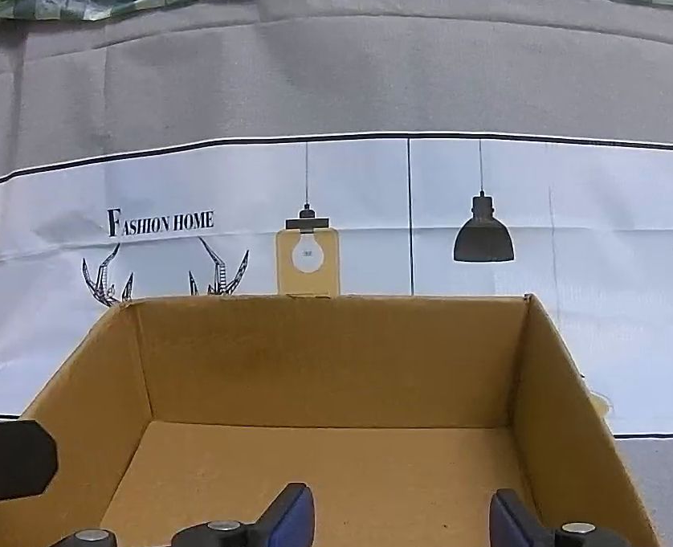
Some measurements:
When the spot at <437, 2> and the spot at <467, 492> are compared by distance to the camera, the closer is the spot at <467, 492>.
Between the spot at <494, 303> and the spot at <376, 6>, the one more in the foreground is the spot at <494, 303>.
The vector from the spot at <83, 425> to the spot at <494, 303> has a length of 26 centimeters.
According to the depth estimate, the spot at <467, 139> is 57 centimeters from the camera.
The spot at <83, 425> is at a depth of 33 centimeters.
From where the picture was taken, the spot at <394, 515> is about 34 centimeters away.
